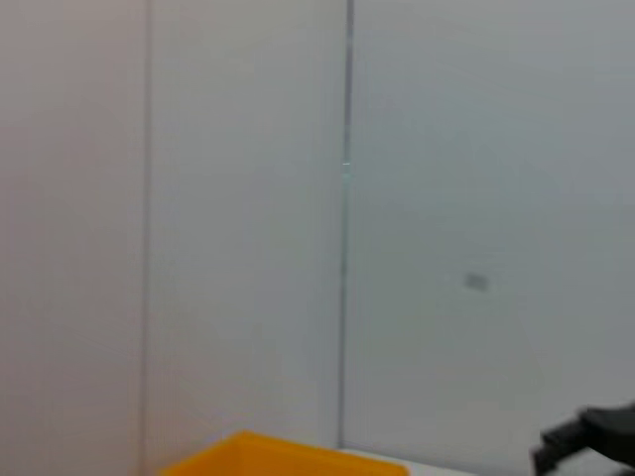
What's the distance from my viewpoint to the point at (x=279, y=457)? 59.9 centimetres
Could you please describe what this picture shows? A blurry view of pale, smooth panels with vertical seams, with the top of an orange-yellow container at the bottom and a dark object at the lower right edge.
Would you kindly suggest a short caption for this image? Orange-yellow bin before pale panels
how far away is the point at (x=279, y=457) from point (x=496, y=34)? 61.5 centimetres
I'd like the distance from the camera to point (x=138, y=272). 56.4 centimetres
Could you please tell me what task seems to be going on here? Unclear; no task is plainly visible
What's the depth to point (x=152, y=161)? 57.9 centimetres
